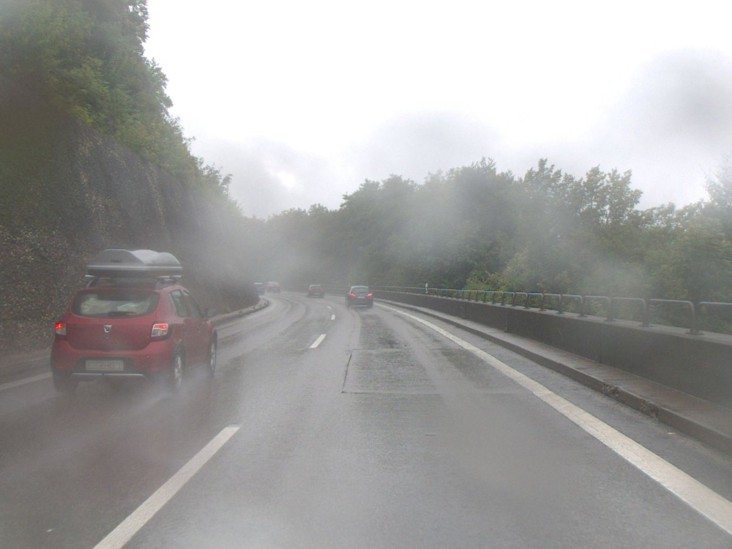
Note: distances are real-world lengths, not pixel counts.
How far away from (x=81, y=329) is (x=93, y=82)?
70.6ft

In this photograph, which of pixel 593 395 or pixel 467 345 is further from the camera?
pixel 467 345

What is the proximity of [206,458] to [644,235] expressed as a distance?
5.21 metres

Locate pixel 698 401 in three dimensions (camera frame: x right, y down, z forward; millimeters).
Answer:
(3580, 1301, 9103)

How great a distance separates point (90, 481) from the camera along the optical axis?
33.3ft

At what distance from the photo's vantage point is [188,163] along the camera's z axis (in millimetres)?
42843

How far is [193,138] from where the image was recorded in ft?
151

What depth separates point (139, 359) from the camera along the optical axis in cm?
1045

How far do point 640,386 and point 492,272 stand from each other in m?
60.5

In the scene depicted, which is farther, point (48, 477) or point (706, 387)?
point (48, 477)

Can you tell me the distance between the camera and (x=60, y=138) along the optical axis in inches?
923

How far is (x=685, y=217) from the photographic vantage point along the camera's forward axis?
9226 mm

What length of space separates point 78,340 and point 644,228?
22.0 ft

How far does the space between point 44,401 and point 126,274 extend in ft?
5.67

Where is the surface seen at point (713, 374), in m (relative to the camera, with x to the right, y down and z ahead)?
(3.71, 1.02, 9.05)

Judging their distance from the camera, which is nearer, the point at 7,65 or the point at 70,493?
the point at 70,493

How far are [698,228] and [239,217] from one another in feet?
193

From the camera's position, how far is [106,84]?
32133mm

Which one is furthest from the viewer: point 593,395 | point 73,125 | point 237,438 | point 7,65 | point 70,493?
point 73,125

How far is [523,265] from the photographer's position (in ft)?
175

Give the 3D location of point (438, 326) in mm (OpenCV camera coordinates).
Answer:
(2674, 1824, 31258)

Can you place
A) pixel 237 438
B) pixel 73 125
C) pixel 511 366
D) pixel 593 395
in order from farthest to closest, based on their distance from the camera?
pixel 73 125 → pixel 511 366 → pixel 593 395 → pixel 237 438

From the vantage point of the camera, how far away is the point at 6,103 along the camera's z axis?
66.5 feet
